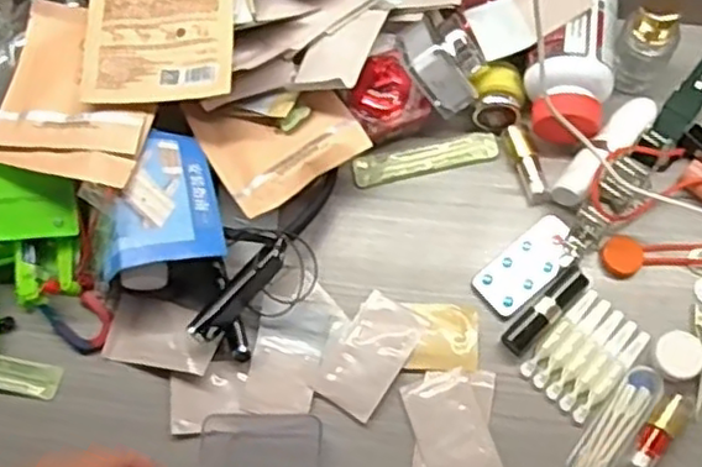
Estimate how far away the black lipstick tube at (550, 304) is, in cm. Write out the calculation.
Opposite edges: (582, 272), (507, 349)
Physical span ~ 7.8 cm
Span in pixels = sqrt((582 - 507)**2 + (349 - 272)**2) = 107 px
Focal length ~ 780 px
Distance from the camera = focal length * physical span / span in pixels = 780 * 7.8 / 107 = 56.9 cm
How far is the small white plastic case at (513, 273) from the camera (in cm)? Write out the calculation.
Opposite edges: (485, 303), (569, 227)
Physical span ~ 8.4 cm
Span in pixels = sqrt((569 - 485)**2 + (303 - 227)**2) = 113 px
Distance from the camera = focal length * physical span / span in pixels = 780 * 8.4 / 113 = 58.0 cm
